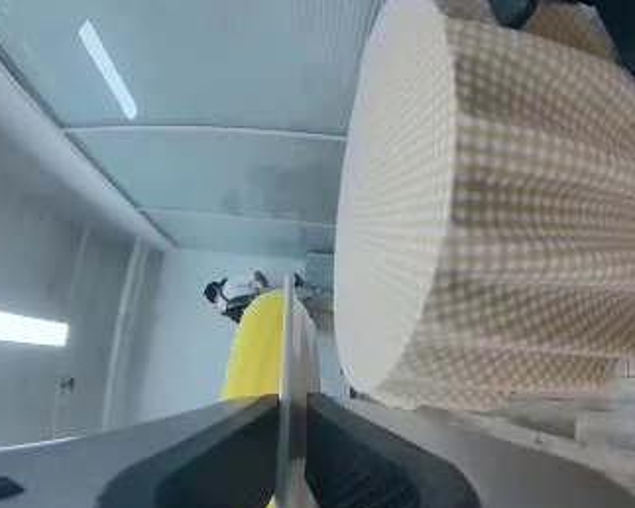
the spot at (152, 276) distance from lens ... 339 centimeters
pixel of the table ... (486, 221)
